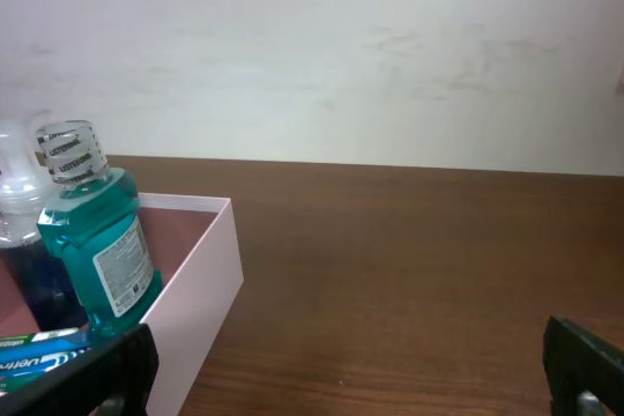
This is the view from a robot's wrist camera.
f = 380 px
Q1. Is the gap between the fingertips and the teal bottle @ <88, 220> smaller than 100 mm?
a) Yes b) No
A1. b

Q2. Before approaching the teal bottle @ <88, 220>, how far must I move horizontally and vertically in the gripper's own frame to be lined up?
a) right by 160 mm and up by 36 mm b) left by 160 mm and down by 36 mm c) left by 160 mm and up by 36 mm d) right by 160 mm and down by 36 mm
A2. b

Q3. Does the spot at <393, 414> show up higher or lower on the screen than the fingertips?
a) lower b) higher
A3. a

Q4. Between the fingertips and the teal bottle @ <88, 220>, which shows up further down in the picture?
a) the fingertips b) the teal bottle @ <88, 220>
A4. a

